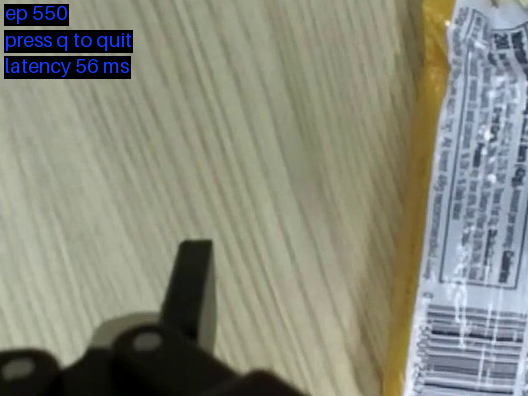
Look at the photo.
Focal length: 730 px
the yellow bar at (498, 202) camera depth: 18.3cm.
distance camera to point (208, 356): 11.2cm.
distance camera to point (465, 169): 18.3cm.
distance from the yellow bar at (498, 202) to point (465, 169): 1.2cm.
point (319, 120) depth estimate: 19.7cm.
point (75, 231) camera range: 20.6cm.
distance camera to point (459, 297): 19.0cm.
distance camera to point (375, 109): 19.6cm.
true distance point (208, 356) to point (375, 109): 10.4cm.
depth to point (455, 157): 18.3cm.
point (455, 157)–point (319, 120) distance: 3.7cm.
